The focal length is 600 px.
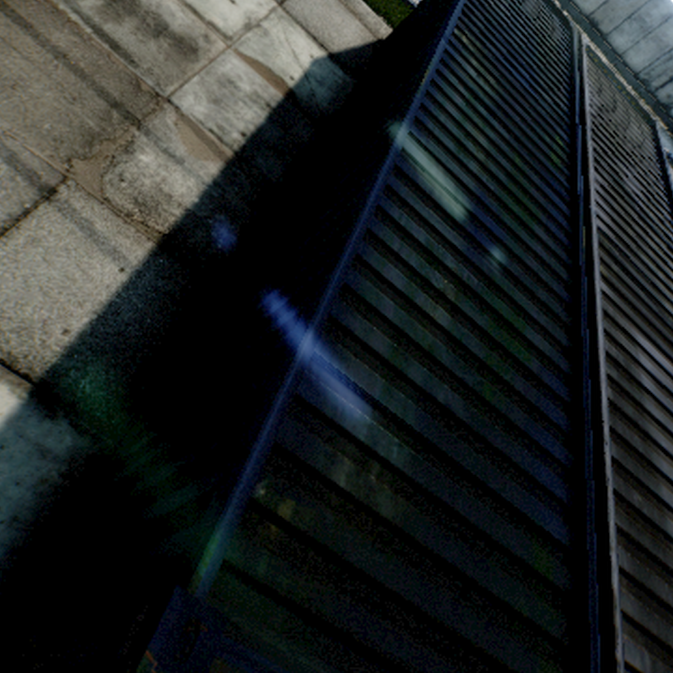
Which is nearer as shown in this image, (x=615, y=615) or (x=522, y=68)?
(x=615, y=615)

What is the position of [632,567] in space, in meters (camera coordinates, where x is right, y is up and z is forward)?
(2.17, -1.64, 4.50)

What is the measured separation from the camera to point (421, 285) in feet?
14.2

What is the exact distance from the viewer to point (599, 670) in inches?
144

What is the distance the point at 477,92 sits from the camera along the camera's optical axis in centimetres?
649

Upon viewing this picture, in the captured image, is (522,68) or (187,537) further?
(522,68)

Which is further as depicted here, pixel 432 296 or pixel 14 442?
pixel 14 442

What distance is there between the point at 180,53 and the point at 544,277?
5885mm

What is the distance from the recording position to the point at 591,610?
3841mm

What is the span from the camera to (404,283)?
4185 mm

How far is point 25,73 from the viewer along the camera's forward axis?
21.0ft

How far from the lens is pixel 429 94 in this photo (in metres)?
5.71

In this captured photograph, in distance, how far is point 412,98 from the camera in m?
5.28

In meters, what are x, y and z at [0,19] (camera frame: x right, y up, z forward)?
(-3.70, 3.54, 6.46)

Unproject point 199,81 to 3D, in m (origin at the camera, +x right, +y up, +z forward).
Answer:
(-1.89, 3.57, 8.01)

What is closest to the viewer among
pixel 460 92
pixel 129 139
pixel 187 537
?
pixel 187 537

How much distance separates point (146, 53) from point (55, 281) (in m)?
3.69

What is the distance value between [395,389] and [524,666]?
161 centimetres

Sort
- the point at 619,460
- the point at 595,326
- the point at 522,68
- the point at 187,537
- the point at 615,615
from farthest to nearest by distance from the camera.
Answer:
the point at 522,68
the point at 595,326
the point at 619,460
the point at 615,615
the point at 187,537

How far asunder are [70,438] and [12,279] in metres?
1.52

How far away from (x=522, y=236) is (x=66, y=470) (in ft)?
14.8

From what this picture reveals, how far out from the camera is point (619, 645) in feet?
12.7

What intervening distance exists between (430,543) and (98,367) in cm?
364
